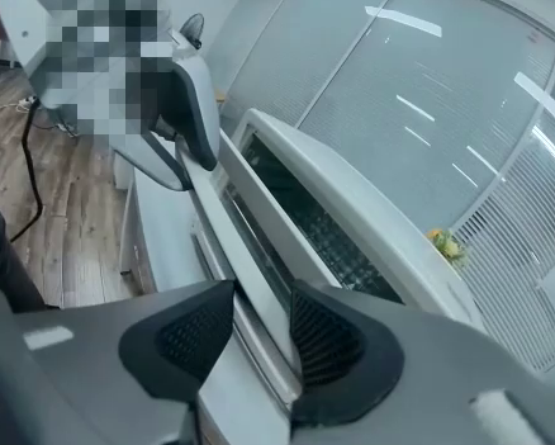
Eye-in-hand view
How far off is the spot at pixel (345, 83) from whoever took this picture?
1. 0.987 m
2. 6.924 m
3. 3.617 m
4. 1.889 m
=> 1
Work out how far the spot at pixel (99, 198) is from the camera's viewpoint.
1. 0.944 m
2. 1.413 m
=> 1
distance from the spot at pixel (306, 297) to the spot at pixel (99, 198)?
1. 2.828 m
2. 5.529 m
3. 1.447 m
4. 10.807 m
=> 3
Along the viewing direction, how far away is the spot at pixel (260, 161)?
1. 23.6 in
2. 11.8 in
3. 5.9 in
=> 2
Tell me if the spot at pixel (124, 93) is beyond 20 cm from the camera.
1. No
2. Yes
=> 1
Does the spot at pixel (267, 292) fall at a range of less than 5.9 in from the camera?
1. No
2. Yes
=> 2
